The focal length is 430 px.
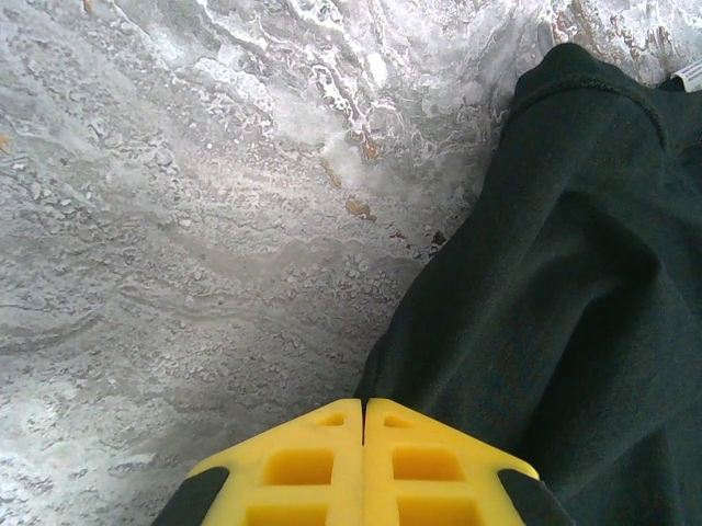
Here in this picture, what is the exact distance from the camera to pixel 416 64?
14.3cm

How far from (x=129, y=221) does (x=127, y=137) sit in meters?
0.021

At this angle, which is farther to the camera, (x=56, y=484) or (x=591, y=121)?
(x=591, y=121)

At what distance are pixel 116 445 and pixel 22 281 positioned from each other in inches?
1.81

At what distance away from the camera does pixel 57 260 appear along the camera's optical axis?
0.326 ft

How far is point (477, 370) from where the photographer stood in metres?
0.138

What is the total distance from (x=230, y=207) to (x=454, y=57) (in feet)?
0.314

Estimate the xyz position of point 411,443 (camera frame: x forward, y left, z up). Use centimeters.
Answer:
(7.1, -0.9, -3.0)

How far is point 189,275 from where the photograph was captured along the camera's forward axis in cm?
11.3

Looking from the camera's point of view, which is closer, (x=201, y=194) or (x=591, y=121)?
(x=201, y=194)

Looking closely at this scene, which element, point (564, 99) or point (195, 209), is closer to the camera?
point (195, 209)

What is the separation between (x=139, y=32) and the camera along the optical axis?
4.10 inches

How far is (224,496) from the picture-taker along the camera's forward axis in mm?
57

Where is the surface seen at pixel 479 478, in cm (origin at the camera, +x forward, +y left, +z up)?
(6.1, -1.8, -3.0)

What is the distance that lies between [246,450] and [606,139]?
0.152m

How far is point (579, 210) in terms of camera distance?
15.5 cm

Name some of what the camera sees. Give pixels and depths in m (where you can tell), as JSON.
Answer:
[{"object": "small white label", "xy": [690, 75]}, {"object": "t-shirt", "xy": [570, 285], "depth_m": 0.151}]

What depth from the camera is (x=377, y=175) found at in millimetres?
139
